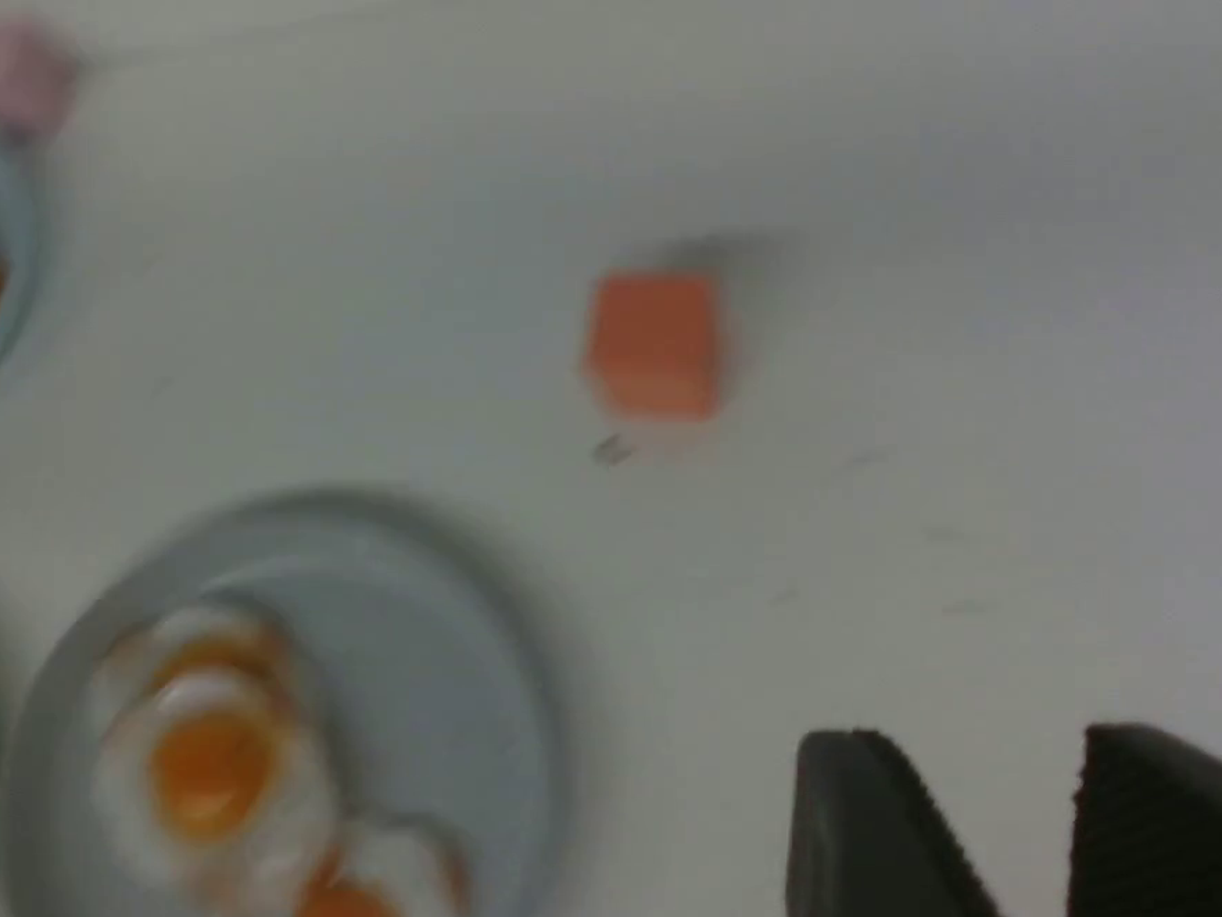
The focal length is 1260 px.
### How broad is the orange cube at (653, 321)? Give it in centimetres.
4.2

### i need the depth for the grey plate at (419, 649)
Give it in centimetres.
40.7

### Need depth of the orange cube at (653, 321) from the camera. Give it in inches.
15.2

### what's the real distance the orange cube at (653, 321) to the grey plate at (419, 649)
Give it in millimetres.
128

